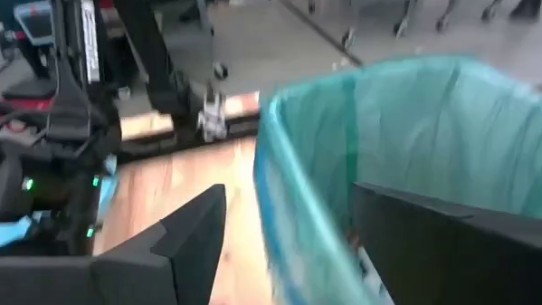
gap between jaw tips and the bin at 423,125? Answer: 203 millimeters from the fingertips.
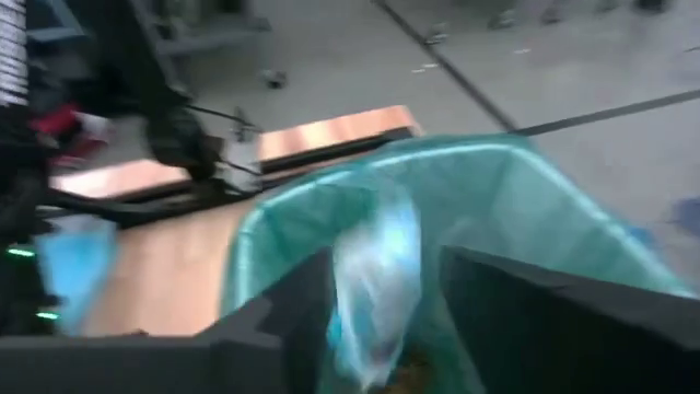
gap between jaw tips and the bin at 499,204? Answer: 136 millimeters from the fingertips.
